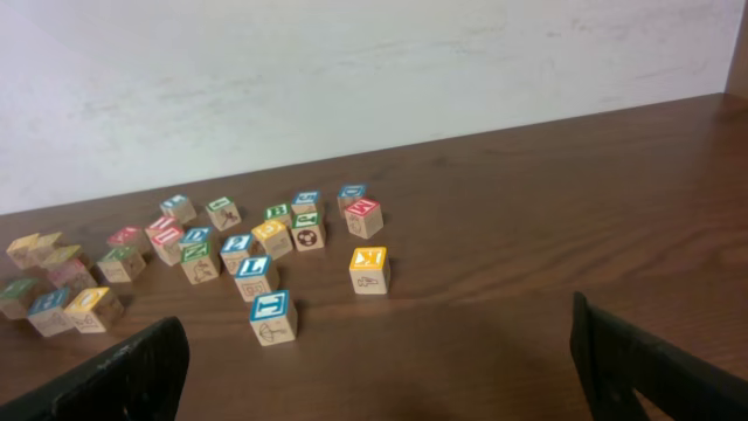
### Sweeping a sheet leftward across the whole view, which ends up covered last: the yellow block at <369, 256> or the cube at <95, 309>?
the cube

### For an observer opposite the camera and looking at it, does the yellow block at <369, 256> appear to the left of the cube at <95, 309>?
yes

